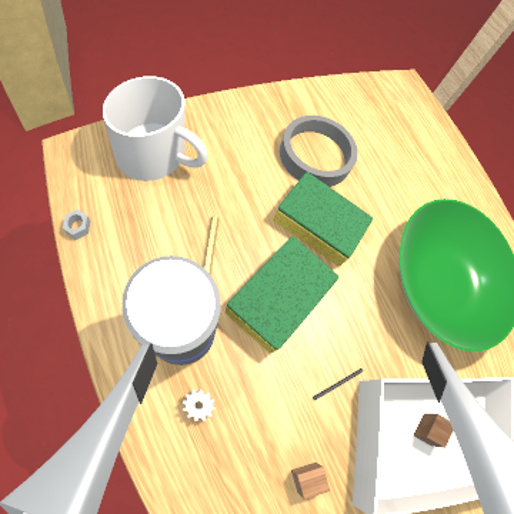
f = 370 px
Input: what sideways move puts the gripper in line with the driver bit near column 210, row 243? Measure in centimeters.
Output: Left by 7.8cm
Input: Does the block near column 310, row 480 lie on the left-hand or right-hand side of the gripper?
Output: Right
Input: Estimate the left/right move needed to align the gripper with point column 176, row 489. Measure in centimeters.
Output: Left by 10.2cm
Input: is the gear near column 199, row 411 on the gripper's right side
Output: No
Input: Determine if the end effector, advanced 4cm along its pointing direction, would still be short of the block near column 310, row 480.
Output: Yes
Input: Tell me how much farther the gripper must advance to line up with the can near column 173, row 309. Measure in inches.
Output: 4.1in
